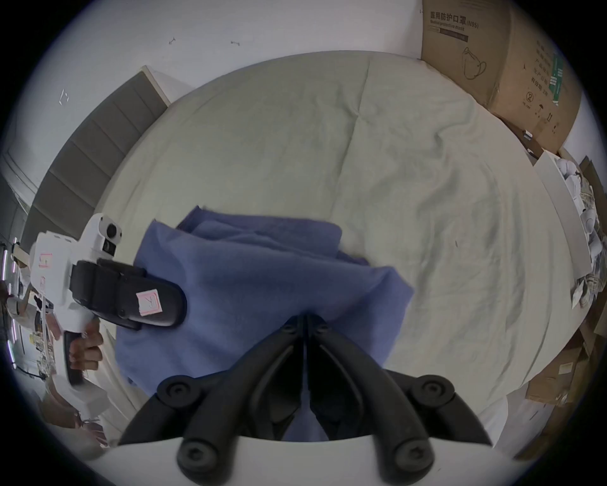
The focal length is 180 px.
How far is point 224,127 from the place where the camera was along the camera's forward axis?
284 millimetres

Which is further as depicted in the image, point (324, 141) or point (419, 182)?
point (324, 141)

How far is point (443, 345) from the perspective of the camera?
0.345 feet

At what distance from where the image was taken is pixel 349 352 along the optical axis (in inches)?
2.59

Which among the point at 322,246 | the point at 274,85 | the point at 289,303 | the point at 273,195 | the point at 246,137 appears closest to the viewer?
the point at 289,303

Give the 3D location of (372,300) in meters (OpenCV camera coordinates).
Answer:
(0.052, 0.043, 0.124)

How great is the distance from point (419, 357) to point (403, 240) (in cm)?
10.4

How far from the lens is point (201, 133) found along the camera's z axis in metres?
0.302

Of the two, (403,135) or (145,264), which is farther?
(403,135)

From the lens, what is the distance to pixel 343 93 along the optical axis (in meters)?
0.265

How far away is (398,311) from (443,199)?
13.3cm

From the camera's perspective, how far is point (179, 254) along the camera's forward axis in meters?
0.158

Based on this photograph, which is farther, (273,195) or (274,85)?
(274,85)

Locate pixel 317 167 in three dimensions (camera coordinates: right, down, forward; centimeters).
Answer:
(1.6, -8.6, 19.4)

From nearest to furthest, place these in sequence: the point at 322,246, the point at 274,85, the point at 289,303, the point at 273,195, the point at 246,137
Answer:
the point at 289,303, the point at 322,246, the point at 273,195, the point at 246,137, the point at 274,85

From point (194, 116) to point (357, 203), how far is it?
537mm

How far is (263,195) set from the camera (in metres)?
0.193

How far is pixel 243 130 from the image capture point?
10.30 inches

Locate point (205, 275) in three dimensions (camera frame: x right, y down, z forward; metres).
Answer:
(-0.090, 0.030, 0.149)

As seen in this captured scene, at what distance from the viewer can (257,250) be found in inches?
5.79

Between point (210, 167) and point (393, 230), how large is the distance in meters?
0.264

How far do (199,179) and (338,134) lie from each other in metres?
0.212

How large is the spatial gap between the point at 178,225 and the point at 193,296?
107 millimetres
